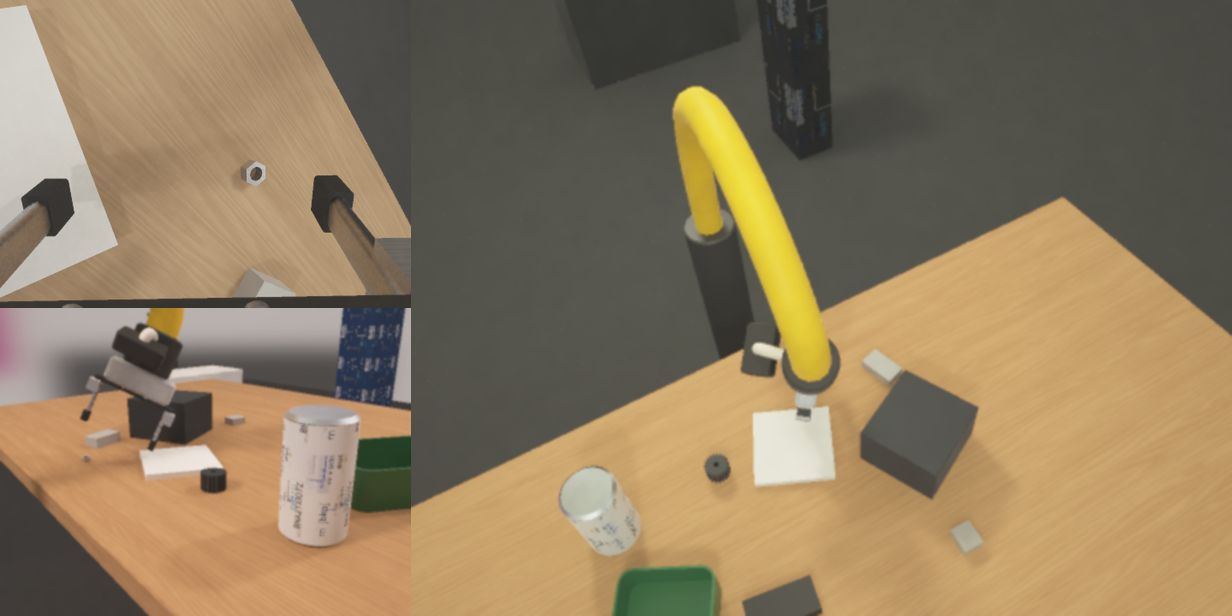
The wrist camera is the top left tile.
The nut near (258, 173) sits 18.6 centimeters from the camera.
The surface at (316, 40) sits 114.4 centimeters from the camera.
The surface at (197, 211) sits 17.7 centimeters from the camera.
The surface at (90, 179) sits 14.2 centimeters from the camera.
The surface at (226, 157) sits 17.8 centimeters from the camera.
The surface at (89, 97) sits 14.5 centimeters from the camera.
